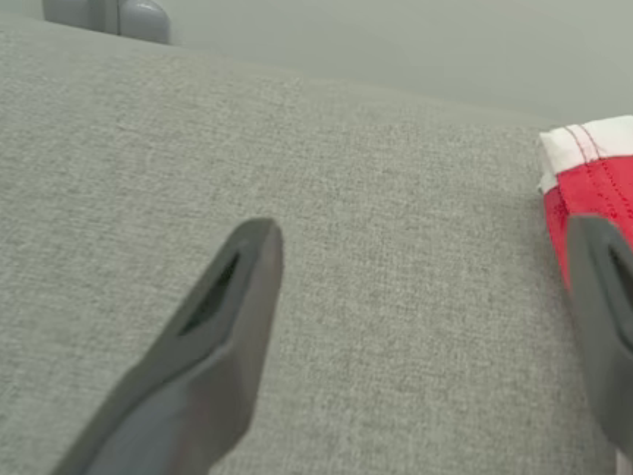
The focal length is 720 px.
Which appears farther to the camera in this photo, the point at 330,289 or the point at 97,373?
the point at 330,289

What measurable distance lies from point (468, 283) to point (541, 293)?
0.081 feet

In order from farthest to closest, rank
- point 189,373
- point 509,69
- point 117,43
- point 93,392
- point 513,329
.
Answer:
point 509,69 > point 117,43 > point 513,329 > point 93,392 > point 189,373

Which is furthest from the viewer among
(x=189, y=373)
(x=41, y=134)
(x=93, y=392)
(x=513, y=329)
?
(x=41, y=134)

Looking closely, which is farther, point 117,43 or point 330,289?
point 117,43

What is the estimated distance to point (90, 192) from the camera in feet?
0.78

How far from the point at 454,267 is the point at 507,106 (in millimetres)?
427

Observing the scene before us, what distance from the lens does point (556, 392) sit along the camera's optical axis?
8.01 inches

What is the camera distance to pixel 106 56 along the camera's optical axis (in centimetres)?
32.1

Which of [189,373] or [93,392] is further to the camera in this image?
[93,392]

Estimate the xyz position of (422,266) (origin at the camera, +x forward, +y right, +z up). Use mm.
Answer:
(234, 35, -9)

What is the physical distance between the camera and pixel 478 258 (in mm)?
241

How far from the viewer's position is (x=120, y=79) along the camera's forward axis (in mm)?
304

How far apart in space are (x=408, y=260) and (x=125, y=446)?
0.17 metres

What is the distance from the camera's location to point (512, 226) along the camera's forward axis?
0.26 metres

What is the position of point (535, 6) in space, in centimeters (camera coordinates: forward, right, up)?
(56.1, 17.8, 18.6)

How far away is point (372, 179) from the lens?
0.867ft

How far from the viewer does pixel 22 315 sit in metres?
0.20

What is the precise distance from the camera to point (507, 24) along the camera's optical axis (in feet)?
1.88

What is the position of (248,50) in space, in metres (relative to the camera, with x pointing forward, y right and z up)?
(0.634, -0.058, 0.163)

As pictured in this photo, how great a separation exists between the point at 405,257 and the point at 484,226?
37 millimetres

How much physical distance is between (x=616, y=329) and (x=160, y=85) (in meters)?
0.25

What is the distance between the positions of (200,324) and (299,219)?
153 millimetres
